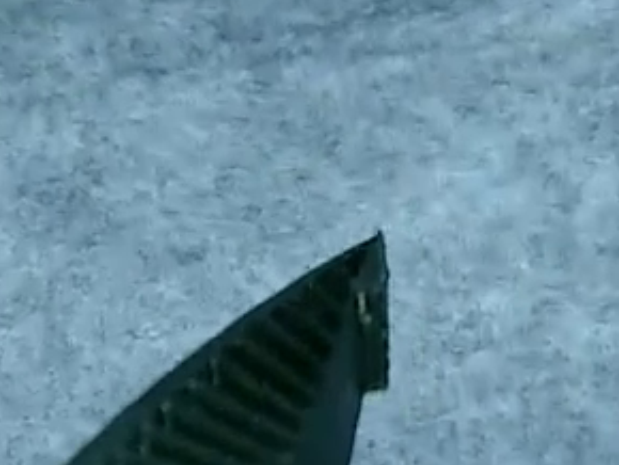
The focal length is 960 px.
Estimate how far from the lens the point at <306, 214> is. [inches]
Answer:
7.7 inches
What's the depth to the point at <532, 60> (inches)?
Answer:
6.7 inches
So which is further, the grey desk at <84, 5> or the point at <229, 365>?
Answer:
The grey desk at <84, 5>
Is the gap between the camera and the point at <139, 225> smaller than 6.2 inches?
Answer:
Nope
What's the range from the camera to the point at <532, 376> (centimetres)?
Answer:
18.5 centimetres
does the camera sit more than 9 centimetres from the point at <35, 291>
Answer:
Yep
